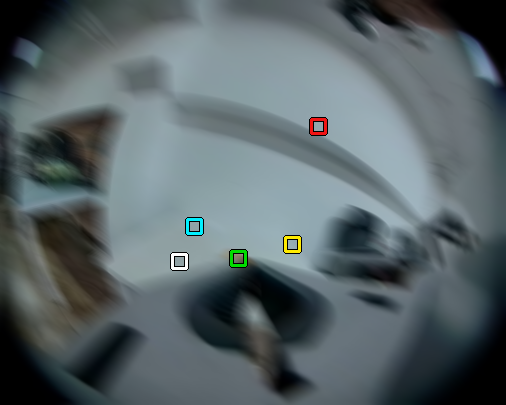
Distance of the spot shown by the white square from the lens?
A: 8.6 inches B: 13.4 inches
B

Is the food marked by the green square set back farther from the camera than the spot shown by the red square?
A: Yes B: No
B

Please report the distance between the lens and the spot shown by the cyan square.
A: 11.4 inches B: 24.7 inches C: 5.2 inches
B

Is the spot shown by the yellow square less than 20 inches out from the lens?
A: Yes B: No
B

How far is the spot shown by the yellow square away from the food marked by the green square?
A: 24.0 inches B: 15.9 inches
A

